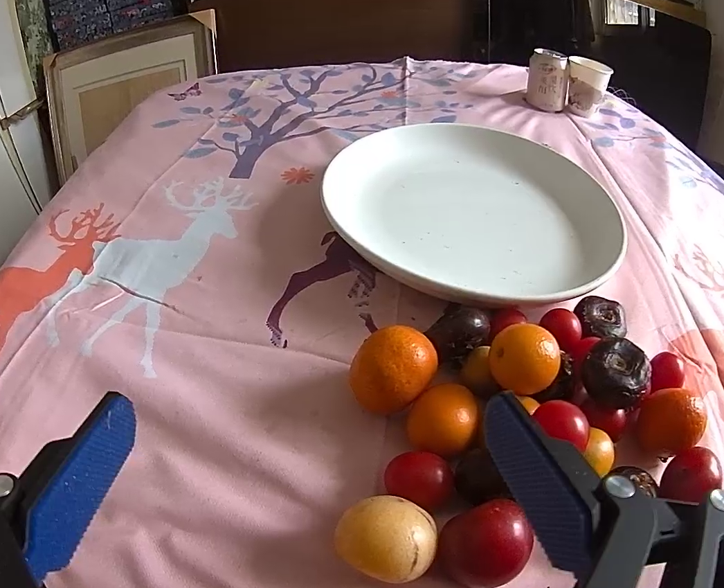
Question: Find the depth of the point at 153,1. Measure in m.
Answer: 1.070 m

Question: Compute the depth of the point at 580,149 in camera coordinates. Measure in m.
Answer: 0.473 m

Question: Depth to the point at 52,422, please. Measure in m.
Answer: 0.199 m

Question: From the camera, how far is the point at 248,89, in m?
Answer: 0.630 m

